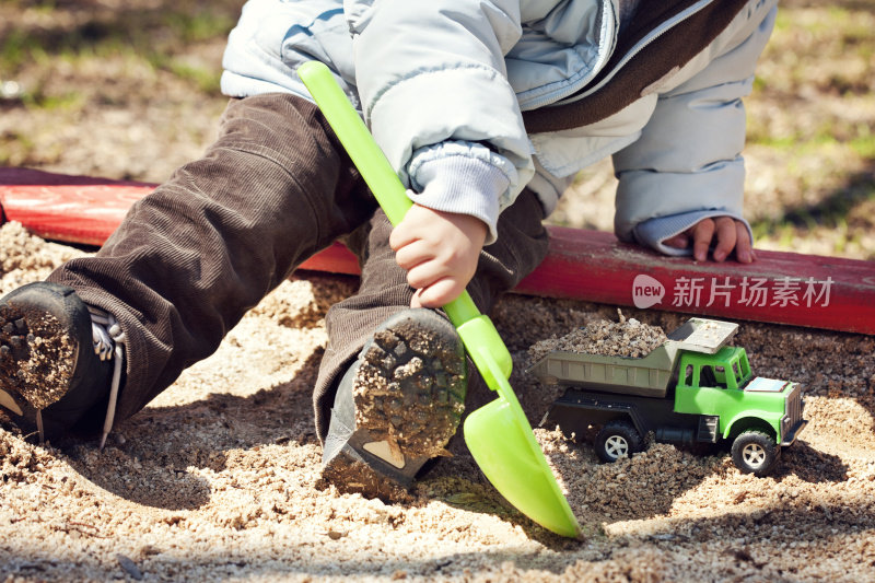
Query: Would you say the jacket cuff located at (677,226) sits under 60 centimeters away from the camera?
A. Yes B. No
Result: B
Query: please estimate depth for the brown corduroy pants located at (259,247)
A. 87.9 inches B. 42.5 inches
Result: B
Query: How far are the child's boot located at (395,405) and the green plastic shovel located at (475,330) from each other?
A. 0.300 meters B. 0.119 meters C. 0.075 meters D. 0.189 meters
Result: C
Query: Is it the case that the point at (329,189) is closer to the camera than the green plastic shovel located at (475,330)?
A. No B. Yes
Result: A
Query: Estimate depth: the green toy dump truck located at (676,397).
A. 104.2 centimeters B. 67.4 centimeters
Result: A
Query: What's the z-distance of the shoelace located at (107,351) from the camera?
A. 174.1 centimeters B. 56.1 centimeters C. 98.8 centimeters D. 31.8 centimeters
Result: C
